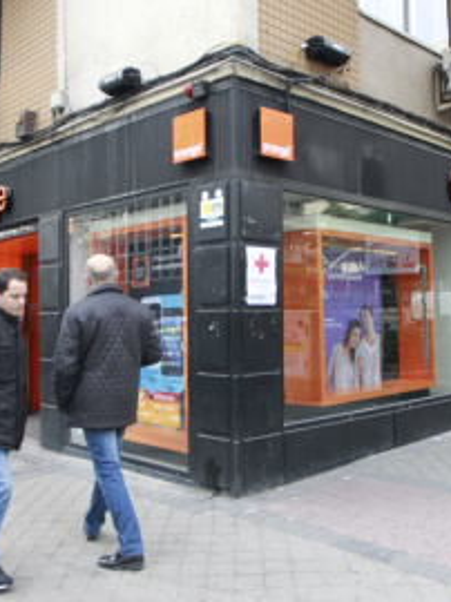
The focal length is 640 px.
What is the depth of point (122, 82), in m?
6.027
